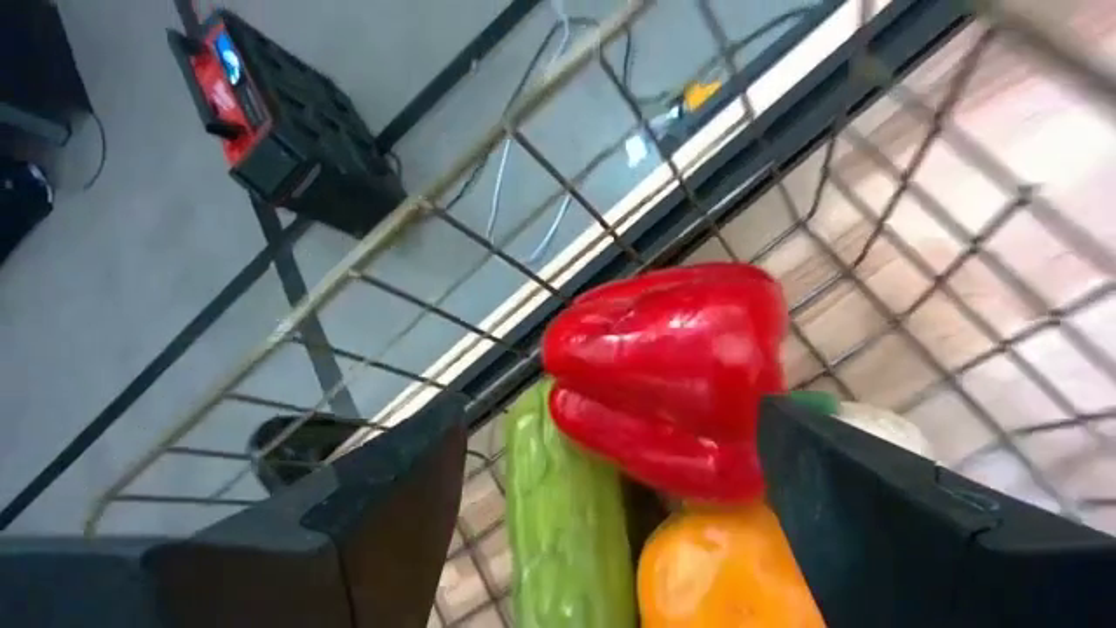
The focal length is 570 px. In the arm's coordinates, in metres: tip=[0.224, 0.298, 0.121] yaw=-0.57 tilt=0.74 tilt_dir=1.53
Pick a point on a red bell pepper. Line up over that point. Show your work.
Red bell pepper: pixel (672, 374)
Going straight down, the gripper lands at: (680, 435)
Offset right in the image ~ 0.001 m
Offset up in the image ~ 0.015 m
Image right, in the arm's axes = (cos(yaw), sin(yaw)) = (cos(-0.57), sin(-0.57)) = (0.842, -0.540)
Image up, in the arm's axes = (-sin(yaw), cos(yaw)) = (0.540, 0.842)
Move = offset right * image right + offset up * image up = 0.001 * (0.842, -0.540) + 0.015 * (0.540, 0.842) = (0.009, 0.012) m
Goal = tip + move = (0.224, 0.298) + (0.009, 0.012) = (0.233, 0.310) m
Distance to move = sqrt(0.009**2 + 0.012**2) = 0.015 m
Lined up before the move (within 0.02 m)? 0.015 < 0.02, so yes
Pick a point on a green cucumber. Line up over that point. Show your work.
Green cucumber: pixel (562, 513)
Going straight down, the gripper lands at: (680, 435)
Offset right in the image ~ -0.047 m
Offset up in the image ~ -0.023 m
Image right, in the arm's axes = (cos(yaw), sin(yaw)) = (cos(-0.57), sin(-0.57)) = (0.842, -0.540)
Image up, in the arm's axes = (-sin(yaw), cos(yaw)) = (0.540, 0.842)
Move = offset right * image right + offset up * image up = -0.047 * (0.842, -0.540) + (-0.023) * (0.540, 0.842) = (-0.052, 0.006) m
Goal = tip + move = (0.224, 0.298) + (-0.052, 0.006) = (0.172, 0.304) m
Distance to move = sqrt((-0.052)**2 + 0.006**2) = 0.052 m
Lined up before the move (within 0.02 m)? 0.052 >= 0.02, so no
